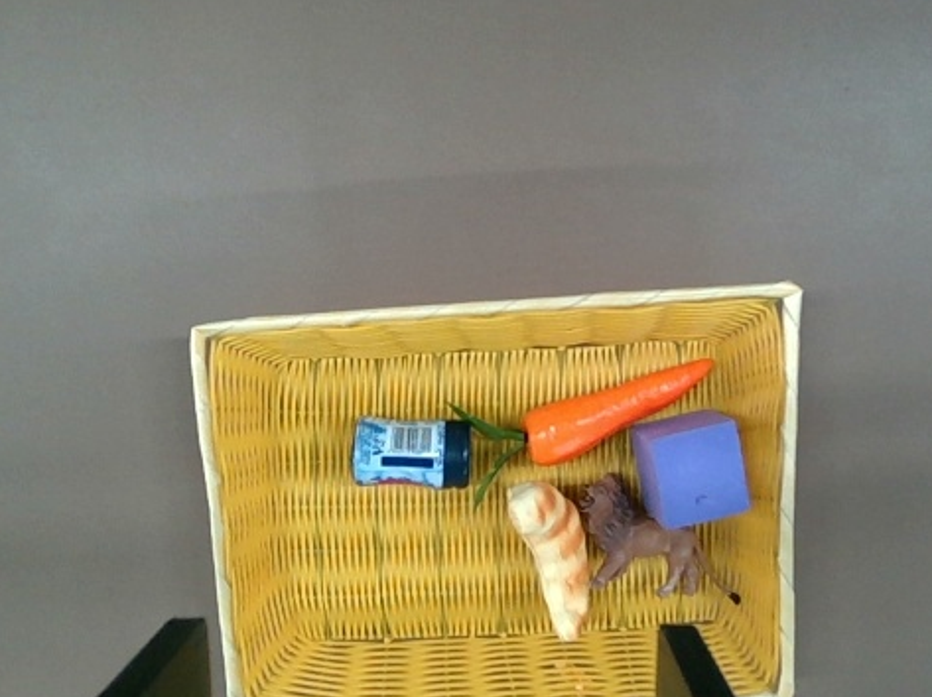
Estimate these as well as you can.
Prompt: Relative to my fingertips, how far to the side is the yellow basket @ (383, 607) in cm? Use a full sentence.
Response: Measured left/right from the fingertips, the yellow basket @ (383, 607) sits 6.5 centimetres to the left.

Prompt: Is the target, the purple block @ (690, 459), left or right of where the fingers are? Use a full sentence.
Response: To reach the purple block @ (690, 459), the hand has to go right.

Prompt: Along the gripper's pointing direction, would the purple block @ (690, 459) lie beyond a 70 centimetres advance? Reply YES or NO.
Response: NO

